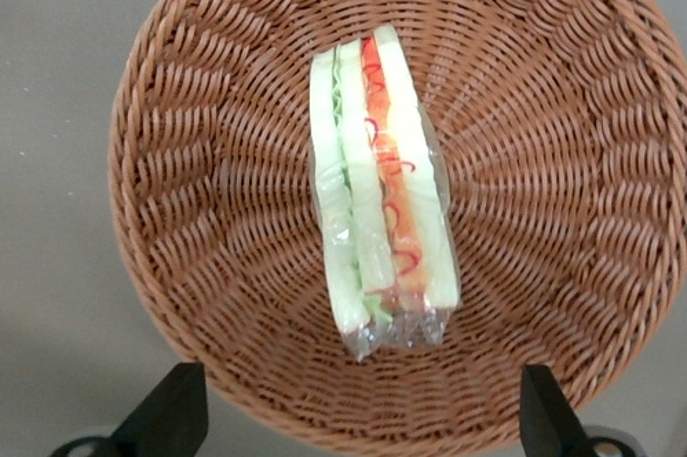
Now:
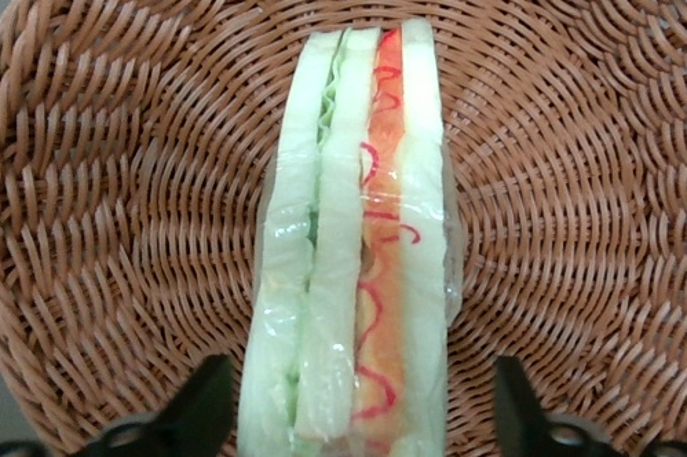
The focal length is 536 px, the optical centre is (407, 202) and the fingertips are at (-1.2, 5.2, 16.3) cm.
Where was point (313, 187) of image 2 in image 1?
[340, 154]
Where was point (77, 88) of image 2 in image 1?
[168, 136]
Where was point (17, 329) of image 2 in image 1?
[170, 307]
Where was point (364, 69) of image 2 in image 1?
[355, 70]
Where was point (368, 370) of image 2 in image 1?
[399, 250]
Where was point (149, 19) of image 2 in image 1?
[202, 76]
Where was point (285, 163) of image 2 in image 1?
[318, 144]
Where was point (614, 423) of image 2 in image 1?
[606, 281]
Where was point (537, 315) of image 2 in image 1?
[530, 217]
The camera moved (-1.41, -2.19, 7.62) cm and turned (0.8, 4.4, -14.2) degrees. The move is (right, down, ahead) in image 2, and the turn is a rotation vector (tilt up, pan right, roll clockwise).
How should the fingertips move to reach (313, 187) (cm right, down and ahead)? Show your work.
Same point in image 1: (340, 154)
Lens distortion: small
With the camera's turn undone = (340, 154) rotated by (-0.8, -4.4, 14.2) degrees = (311, 141)
Parallax in y = 141 − 187 = -46 px
Pixels from centre = 141 − 202 = -61 px
Depth = (focal length × move down − pixels from centre × move ahead) / parallax = (536 × (-2.19) − (-61) × 7.62) / (-46) = (-1173.84 − (-464.82)) / (-46) = -709.02 / (-46) = 15.4 cm
Right of the camera = (x − centre x) × depth / focal length = (313 − 407) × 15.4 / 536 = -2.7 cm
Down from the camera = (y − centre y) × depth / focal length = (187 − 202) × 15.4 / 536 = -0.4 cm
From the fingertips = (right, down, depth) − fingertips = (-2.7, -0.4, 15.4) − (-1.2, 5.2, 16.3) = (-1.5, -5.6, -0.9) cm
Would closing now pinch that exact spot? no
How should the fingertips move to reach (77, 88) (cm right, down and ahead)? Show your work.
Same point in image 1: (168, 136)
Lens distortion: small
With the camera's turn undone = (168, 136) rotated by (-0.8, -4.4, 14.2) degrees = (142, 78)
Parallax in x = 142 − 77 = 65 px
Pixels from centre = 142 − 407 = -265 px
Depth = (focal length × move right − pixels from centre × move ahead) / parallax = (536 × (-1.41) − (-265) × 7.62) / 65 = (-755.76 − (-2019.3)) / 65 = 1263.54 / 65 = 19.4 cm
Right of the camera = (x − centre x) × depth / focal length = (77 − 407) × 19.4 / 536 = -11.9 cm
Down from the camera = (y − centre y) × depth / focal length = (88 − 202) × 19.4 / 536 = -4.1 cm
From the fingertips = (right, down, depth) − fingertips = (-11.9, -4.1, 19.4) − (-1.2, 5.2, 16.3) = (-10.7, -9.3, 3.1) cm
Would closing now pinch that exact spot? no
